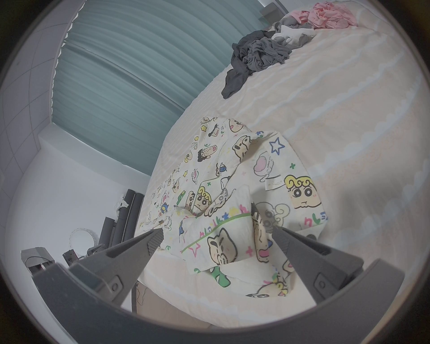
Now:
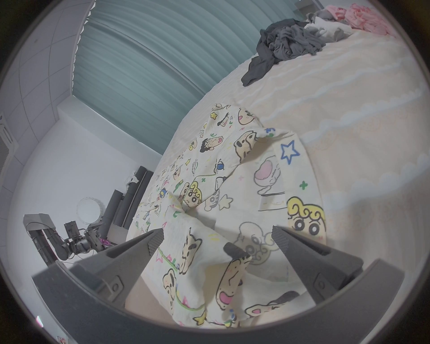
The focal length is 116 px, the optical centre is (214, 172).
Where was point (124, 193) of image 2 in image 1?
[116, 220]
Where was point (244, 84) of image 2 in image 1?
[225, 97]
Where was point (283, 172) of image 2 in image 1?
[276, 161]
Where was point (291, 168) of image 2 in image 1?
[280, 157]
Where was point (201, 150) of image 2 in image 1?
[198, 160]
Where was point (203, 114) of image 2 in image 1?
[188, 128]
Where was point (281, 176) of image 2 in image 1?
[274, 165]
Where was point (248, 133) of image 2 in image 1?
[243, 137]
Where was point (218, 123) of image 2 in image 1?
[209, 134]
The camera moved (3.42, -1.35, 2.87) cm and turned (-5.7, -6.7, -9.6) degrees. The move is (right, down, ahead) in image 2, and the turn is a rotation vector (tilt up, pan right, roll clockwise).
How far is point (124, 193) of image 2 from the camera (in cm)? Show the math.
Match in image 1: (116, 220)
Lens distortion: too large to triangulate
Estimated depth ≈ 183.7 cm
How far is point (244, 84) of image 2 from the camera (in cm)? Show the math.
Match in image 1: (225, 97)
Lens distortion: too large to triangulate
Estimated depth ≈ 34.6 cm
